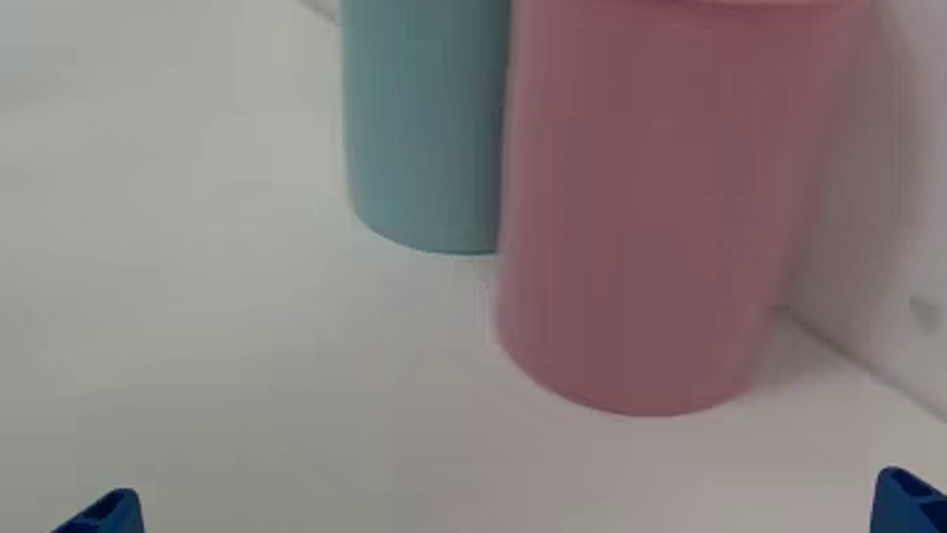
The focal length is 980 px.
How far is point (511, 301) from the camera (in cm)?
51.3
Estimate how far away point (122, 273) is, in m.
0.559
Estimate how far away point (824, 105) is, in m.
0.427
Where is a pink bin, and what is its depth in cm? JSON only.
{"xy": [668, 112], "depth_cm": 40.5}
